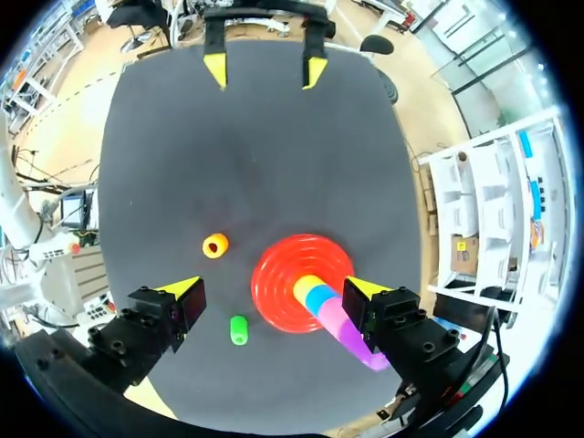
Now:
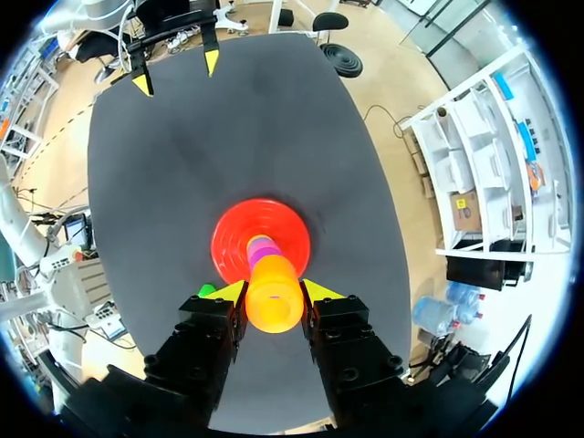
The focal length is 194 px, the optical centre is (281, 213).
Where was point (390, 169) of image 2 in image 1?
hidden
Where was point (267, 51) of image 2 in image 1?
[334, 66]
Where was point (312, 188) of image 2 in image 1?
[362, 230]
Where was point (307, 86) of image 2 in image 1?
[370, 118]
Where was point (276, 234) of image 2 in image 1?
[325, 275]
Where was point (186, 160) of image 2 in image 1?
[234, 170]
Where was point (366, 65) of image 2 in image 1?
[400, 94]
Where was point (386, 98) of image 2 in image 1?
[410, 129]
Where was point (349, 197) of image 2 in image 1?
[390, 243]
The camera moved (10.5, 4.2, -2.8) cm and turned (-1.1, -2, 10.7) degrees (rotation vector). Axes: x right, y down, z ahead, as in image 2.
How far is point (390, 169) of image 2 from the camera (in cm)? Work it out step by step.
In image 1: hidden, so can't triangulate
Depth by eye ≈ 118.5 cm
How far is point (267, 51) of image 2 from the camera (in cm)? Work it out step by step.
In image 1: (334, 66)
Lens distortion: too large to triangulate
Depth by eye ≈ 36.4 cm
